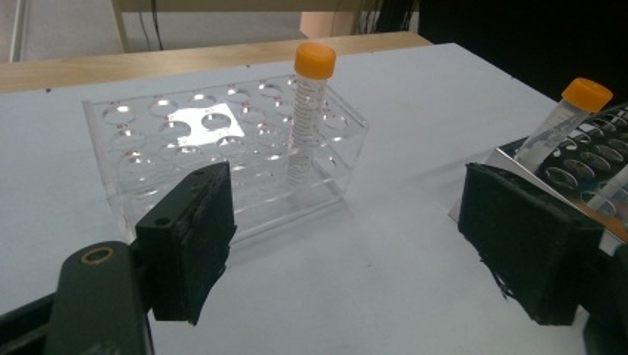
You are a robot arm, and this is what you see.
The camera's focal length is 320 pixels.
Which sits further from the lens, the spot at pixel (252, 65) or the spot at pixel (196, 25)?
=> The spot at pixel (196, 25).
Estimate how far from the lens the spot at pixel (322, 181) is. (Unit: centimeters)
=> Its depth is about 23.0 cm.
What's the depth to the spot at pixel (388, 187) (centimeters)?
=> I'd estimate 27.9 cm.
Of the two, the spot at pixel (202, 148) and the spot at pixel (65, 67), which one is farther back?
=> The spot at pixel (65, 67) sits farther back.
